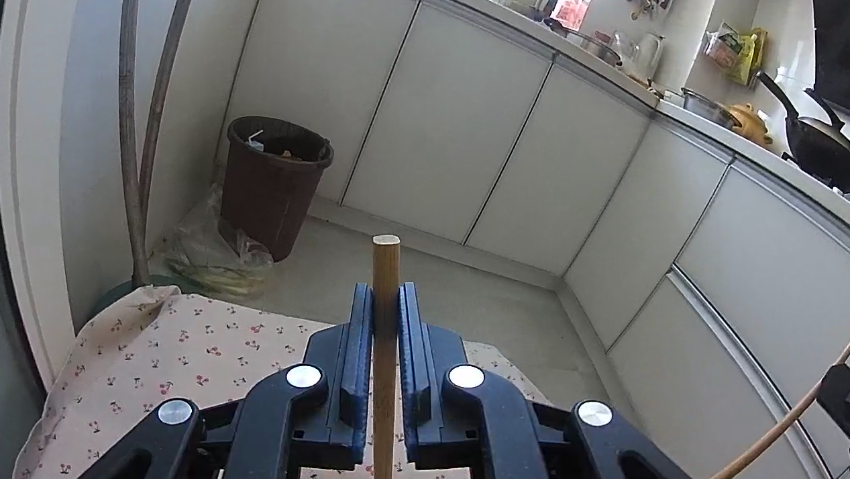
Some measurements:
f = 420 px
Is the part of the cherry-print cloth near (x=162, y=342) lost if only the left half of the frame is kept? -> no
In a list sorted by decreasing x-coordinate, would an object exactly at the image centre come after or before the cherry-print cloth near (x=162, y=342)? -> before
